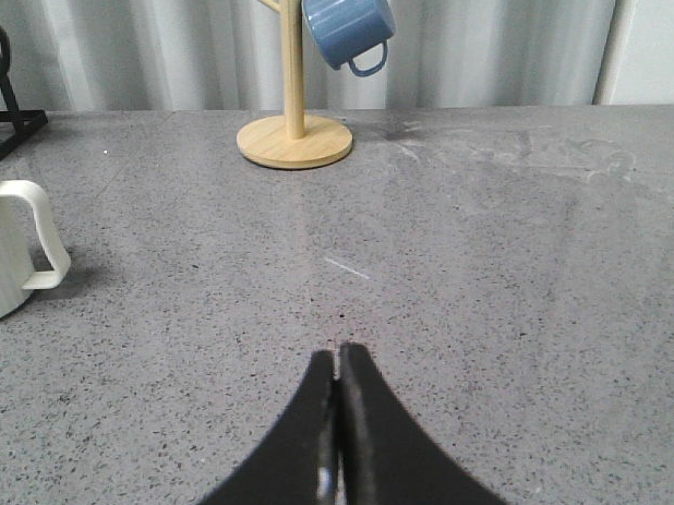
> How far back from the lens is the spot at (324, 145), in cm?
Roughly 56.9 centimetres from the viewpoint.
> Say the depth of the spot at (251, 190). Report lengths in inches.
Close to 20.1 inches.
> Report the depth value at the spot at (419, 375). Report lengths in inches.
It's about 12.3 inches away.
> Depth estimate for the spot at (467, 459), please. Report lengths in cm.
The camera is 26.6 centimetres from the spot at (467, 459).
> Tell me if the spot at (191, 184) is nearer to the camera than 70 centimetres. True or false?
true
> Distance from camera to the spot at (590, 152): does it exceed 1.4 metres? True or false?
false
